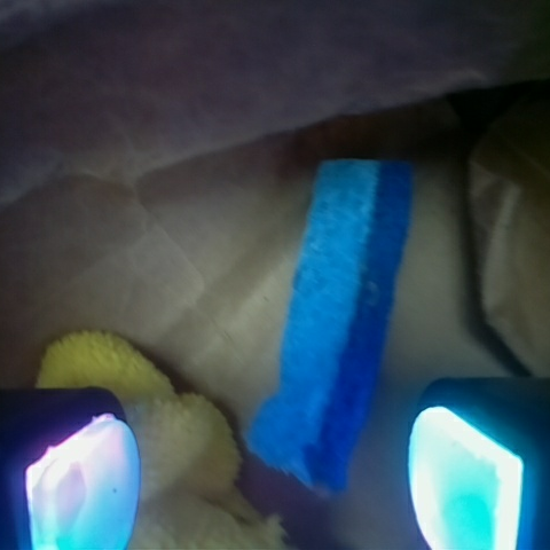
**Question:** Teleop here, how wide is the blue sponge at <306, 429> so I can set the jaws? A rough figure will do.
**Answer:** I'd say 2 centimeters.

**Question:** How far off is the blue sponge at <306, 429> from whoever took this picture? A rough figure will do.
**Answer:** Depth: 7 centimeters.

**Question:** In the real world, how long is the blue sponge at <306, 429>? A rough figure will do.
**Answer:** I'd say 6 centimeters.

